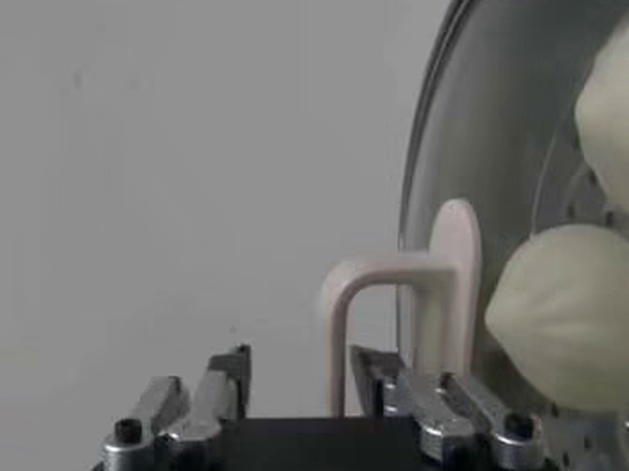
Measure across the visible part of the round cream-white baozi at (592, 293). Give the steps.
Actual span ≈ 7.5 cm
Edge pixels: (543, 394), (621, 237)
Span in the image = √((621 − 543)² + (394 − 237)²) = 175 px
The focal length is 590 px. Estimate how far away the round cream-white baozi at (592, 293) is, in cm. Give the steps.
Distance from the camera = focal length × actual span / span in the image = 590 × 7.5 / 175 = 25.3 cm
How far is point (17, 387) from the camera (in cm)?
54.8
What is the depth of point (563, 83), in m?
0.263
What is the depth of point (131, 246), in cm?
54.0
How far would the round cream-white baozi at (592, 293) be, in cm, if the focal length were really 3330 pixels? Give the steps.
Distance from the camera = focal length × actual span / span in the image = 3330 × 7.5 / 175 = 142.7 cm
